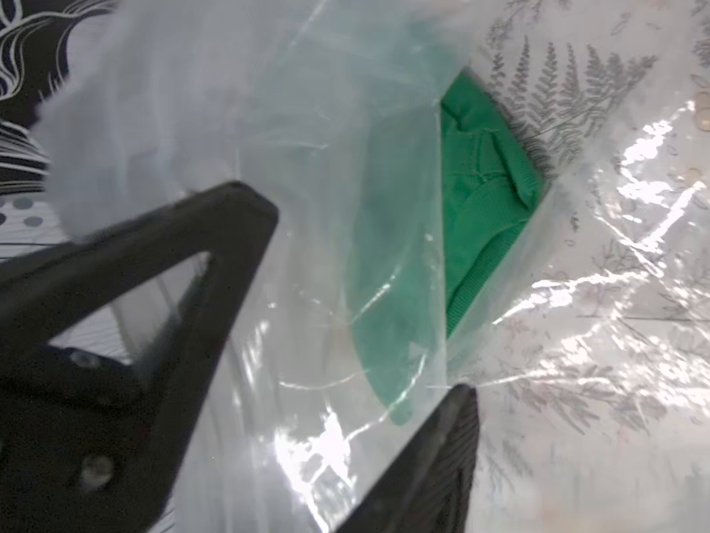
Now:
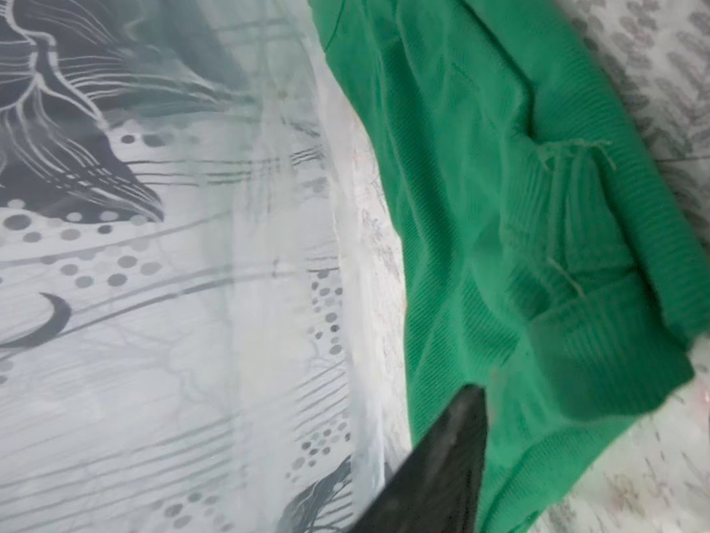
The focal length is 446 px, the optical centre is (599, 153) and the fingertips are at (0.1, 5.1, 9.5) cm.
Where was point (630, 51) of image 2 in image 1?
[513, 103]
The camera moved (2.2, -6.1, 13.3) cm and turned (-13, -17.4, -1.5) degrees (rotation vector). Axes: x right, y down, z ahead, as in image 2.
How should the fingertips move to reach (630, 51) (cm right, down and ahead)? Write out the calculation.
Same point in image 1: (513, 103)
Lens distortion: small, but non-square pixels can throw off triangulation
Estimated depth ≈ 10.4 cm
Right of the camera ≈ 0.7 cm
Down from the camera ≈ -2.2 cm
From the fingertips = (right, down, depth) − fingertips = (0.7, -2.2, 10.4) − (0.1, 5.1, 9.5) = (0.6, -7.3, 0.9) cm
If I closed now, would that point be between the fingertips? no
